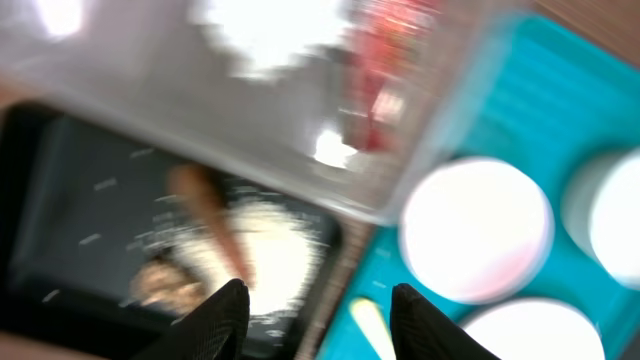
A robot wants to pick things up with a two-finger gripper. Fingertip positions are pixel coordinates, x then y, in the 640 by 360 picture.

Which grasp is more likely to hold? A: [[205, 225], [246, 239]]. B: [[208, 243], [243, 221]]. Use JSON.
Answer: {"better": "B", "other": "finger_hits_object"}

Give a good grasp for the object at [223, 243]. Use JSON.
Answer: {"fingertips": [[207, 245], [246, 223]]}

